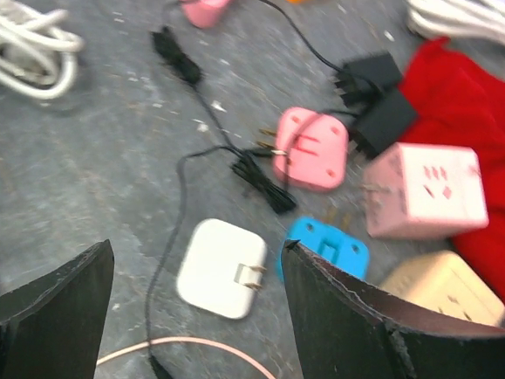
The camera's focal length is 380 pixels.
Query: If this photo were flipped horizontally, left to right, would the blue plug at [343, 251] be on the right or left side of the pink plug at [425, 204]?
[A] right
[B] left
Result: A
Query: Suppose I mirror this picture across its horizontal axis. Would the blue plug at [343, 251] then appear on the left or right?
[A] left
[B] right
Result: B
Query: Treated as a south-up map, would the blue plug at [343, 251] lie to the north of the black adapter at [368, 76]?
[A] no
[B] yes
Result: B
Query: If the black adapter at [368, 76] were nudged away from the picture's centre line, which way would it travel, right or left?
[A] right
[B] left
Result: A
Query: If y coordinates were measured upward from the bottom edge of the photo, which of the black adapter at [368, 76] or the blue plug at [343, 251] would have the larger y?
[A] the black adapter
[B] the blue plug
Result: A
